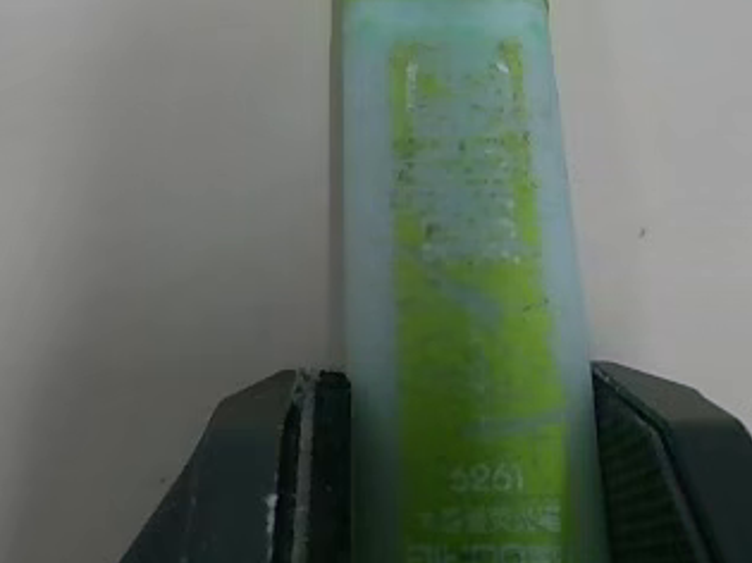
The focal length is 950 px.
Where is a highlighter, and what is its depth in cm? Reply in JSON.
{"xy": [459, 244], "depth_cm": 9.0}
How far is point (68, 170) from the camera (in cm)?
11.5
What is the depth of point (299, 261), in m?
0.113
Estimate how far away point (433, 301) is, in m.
0.088
